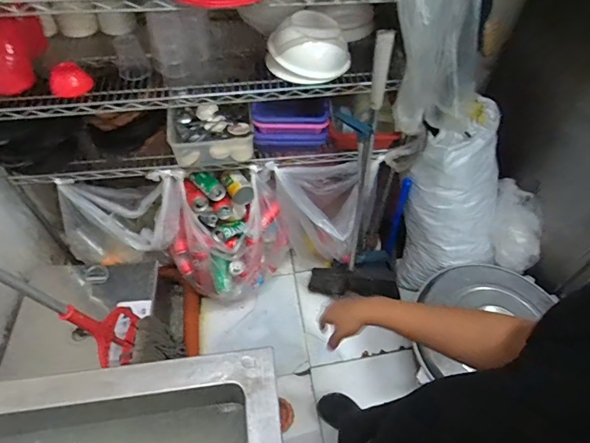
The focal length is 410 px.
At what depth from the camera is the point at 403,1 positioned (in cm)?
83.6

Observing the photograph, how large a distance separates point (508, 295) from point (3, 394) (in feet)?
4.18

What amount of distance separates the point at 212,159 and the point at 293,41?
39.7 cm

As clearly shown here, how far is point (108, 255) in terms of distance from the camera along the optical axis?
4.579 feet

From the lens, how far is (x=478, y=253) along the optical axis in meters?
1.37

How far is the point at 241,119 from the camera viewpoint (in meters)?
1.25

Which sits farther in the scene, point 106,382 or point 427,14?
point 427,14

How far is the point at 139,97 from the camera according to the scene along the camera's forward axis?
41.45 inches

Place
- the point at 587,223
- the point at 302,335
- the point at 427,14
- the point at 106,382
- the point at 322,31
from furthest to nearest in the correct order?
1. the point at 302,335
2. the point at 587,223
3. the point at 322,31
4. the point at 427,14
5. the point at 106,382

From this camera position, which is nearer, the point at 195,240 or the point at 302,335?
the point at 195,240

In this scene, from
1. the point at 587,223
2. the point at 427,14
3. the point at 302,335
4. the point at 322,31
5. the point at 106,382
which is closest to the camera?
the point at 106,382

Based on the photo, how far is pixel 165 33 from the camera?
3.148ft

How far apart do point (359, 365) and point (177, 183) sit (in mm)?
868

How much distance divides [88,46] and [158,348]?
0.92 m

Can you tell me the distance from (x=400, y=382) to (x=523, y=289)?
0.51 metres

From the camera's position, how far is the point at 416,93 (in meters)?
1.03

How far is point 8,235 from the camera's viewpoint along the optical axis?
51.00 inches

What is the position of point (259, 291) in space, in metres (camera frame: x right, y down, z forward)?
(-0.136, 0.272, 1.575)

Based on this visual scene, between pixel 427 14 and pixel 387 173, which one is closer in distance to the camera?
pixel 427 14

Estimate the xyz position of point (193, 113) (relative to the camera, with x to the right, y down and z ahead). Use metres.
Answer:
(-0.305, -0.326, 1.234)

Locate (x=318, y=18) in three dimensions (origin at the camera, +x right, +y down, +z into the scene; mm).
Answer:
(62, -528, 1060)

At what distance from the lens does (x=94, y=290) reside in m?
1.54

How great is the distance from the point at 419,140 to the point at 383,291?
598 millimetres
